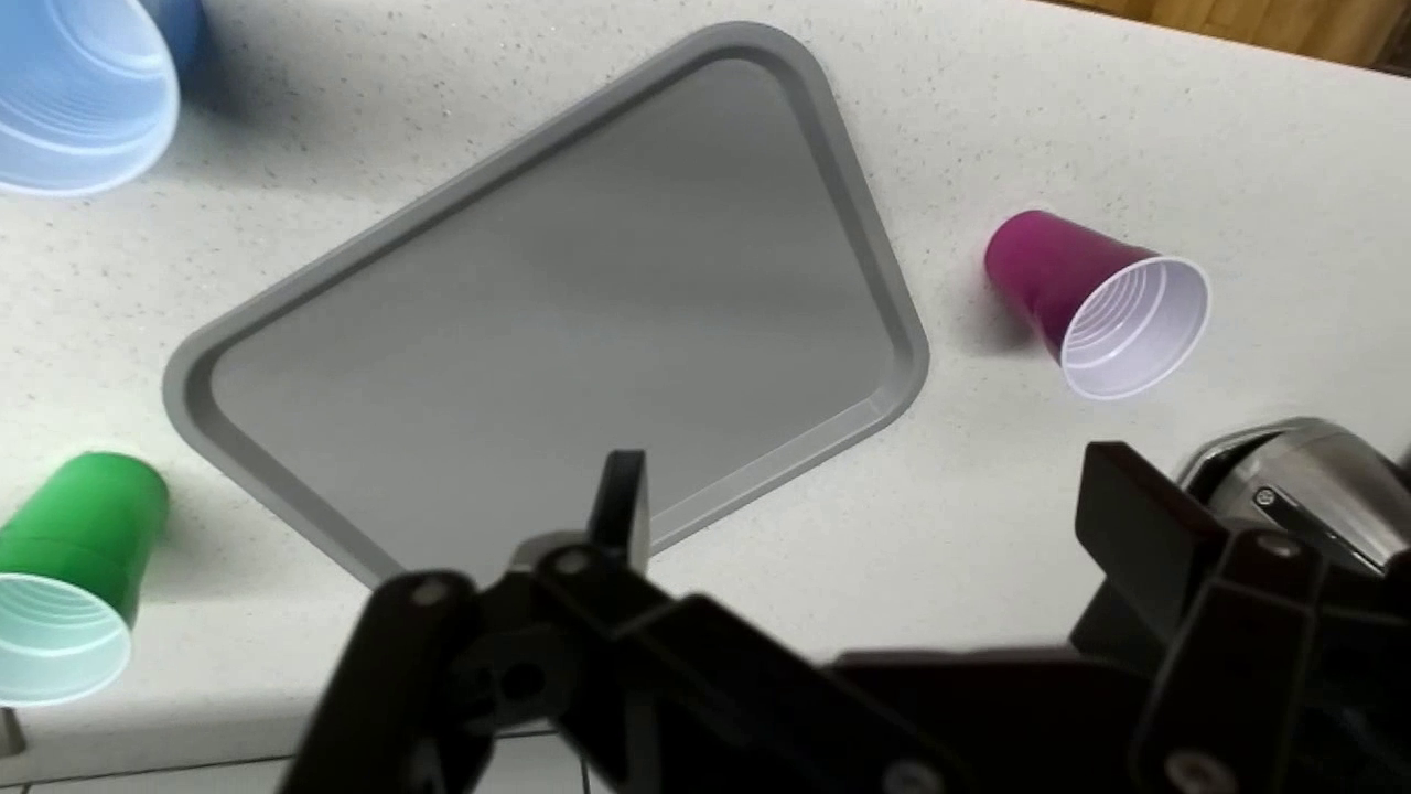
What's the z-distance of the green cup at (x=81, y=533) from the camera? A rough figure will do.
16 inches
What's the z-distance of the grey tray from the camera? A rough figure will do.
19 inches
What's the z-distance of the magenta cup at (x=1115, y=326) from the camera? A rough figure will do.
20 inches
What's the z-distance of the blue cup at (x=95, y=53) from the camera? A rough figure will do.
14 inches
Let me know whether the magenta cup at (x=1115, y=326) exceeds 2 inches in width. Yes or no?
yes
